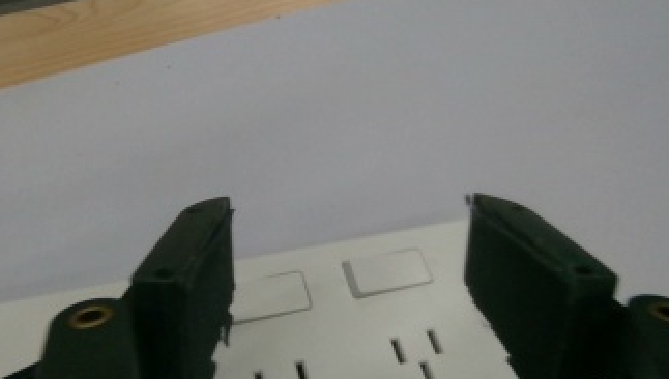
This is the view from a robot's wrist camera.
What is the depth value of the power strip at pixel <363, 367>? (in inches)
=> 5.4
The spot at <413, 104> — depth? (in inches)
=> 9.9
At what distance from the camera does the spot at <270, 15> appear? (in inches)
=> 12.5
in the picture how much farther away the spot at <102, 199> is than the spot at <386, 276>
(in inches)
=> 1.2
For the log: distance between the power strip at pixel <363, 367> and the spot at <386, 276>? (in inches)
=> 1.3
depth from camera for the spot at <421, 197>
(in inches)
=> 8.4
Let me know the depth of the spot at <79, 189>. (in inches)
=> 7.3
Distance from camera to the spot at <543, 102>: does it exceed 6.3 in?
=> yes
